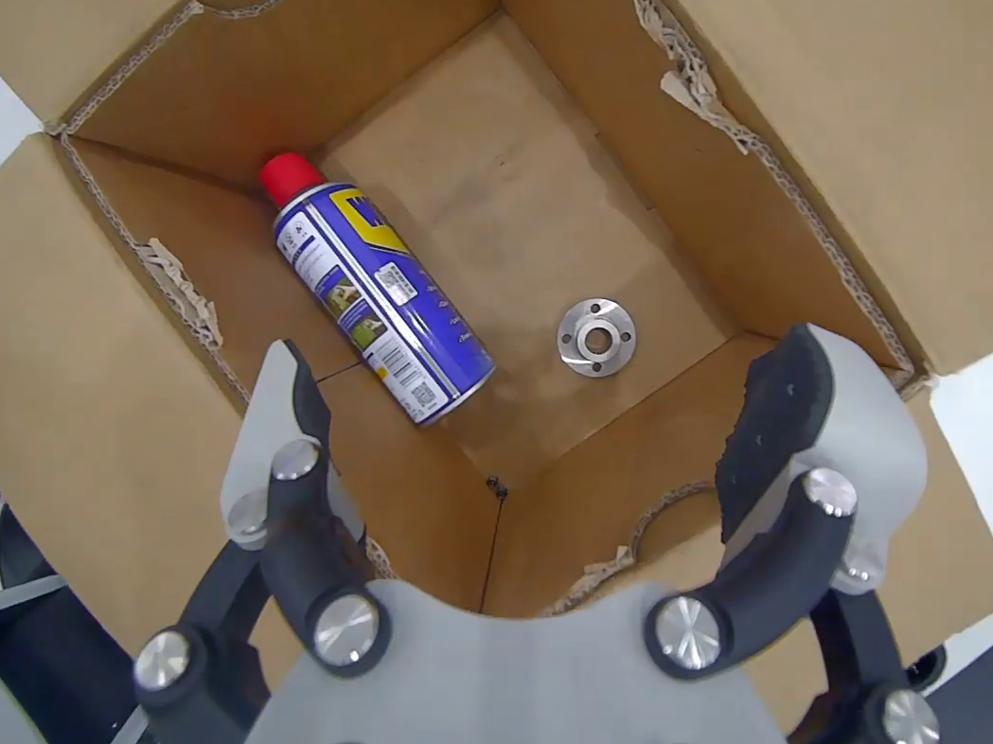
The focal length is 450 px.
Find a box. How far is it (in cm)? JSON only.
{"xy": [799, 75], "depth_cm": 15.7}
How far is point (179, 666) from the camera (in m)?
0.061
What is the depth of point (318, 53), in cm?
24.0
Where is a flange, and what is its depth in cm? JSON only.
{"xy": [598, 335], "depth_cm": 32.8}
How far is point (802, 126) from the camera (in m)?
0.161
